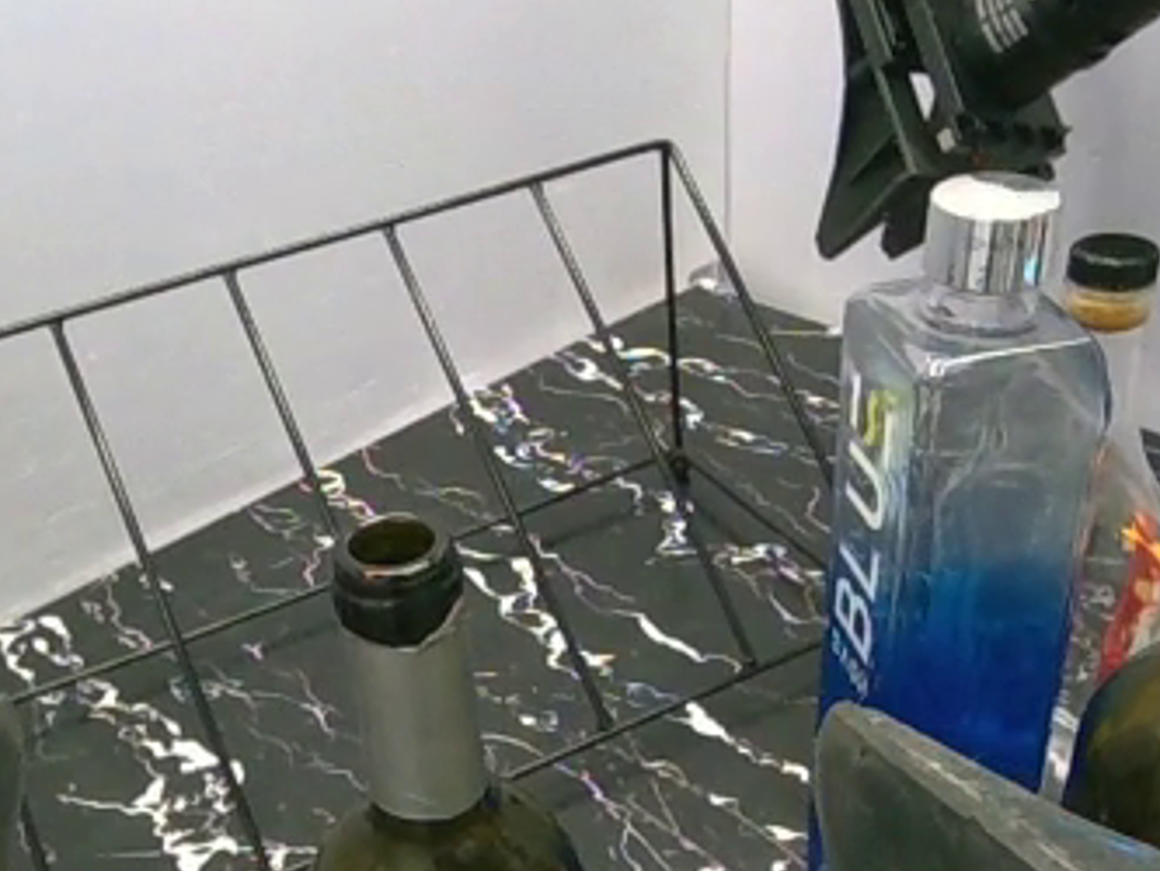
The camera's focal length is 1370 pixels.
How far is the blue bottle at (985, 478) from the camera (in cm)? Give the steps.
True size ~ 6.9 cm
Opposite edges: (841, 470), (1088, 485)
Size in pixels = sqrt((1088 - 841)**2 + (485 - 470)**2) = 247 px
Distance = focal length * true size / size in pixels = 1370 * 6.9 / 247 = 38.3 cm
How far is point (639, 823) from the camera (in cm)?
61.3
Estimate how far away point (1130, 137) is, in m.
0.782
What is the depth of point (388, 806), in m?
0.320
